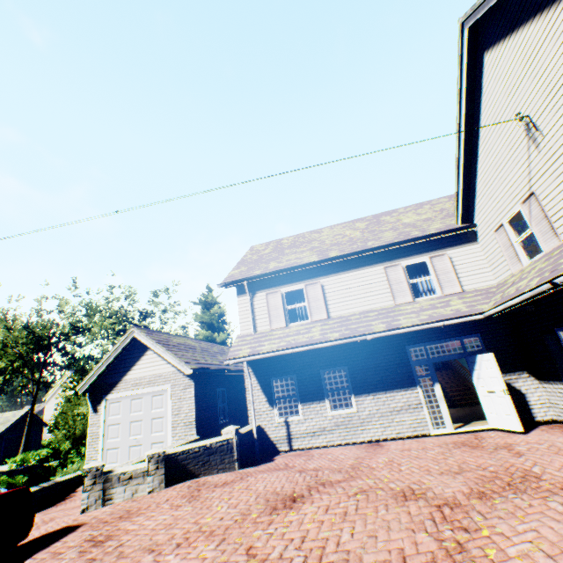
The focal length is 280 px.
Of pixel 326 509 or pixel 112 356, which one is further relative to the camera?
pixel 112 356

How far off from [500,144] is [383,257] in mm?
5044

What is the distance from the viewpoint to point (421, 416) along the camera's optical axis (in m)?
9.62

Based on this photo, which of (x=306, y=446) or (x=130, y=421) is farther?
(x=130, y=421)

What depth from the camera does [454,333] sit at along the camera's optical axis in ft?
33.3

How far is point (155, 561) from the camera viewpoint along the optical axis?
12.8 feet

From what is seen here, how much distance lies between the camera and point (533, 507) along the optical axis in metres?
4.02

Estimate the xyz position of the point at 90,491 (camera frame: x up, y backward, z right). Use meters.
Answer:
(-4.90, -6.57, -4.47)

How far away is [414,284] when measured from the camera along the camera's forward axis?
1140 centimetres

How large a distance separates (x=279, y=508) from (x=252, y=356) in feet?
17.9

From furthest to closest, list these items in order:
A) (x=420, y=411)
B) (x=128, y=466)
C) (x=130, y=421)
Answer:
(x=130, y=421)
(x=420, y=411)
(x=128, y=466)

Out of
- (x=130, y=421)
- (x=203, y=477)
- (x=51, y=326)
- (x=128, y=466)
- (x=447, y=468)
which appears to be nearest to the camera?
(x=447, y=468)

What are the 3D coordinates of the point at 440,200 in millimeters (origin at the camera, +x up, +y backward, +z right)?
(4770, -16500, 9307)

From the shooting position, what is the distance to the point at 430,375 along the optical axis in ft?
32.7

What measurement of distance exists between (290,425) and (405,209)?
13352mm

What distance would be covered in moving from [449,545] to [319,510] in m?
2.04

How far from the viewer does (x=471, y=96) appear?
356 inches

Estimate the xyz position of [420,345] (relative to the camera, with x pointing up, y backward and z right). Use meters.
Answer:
(-2.33, -10.28, 5.06)

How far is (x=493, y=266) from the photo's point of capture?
33.4 feet

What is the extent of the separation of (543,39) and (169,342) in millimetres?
15722

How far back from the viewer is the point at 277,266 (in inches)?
506

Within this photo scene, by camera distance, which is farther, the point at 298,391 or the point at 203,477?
the point at 298,391

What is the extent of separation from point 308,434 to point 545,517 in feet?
24.5
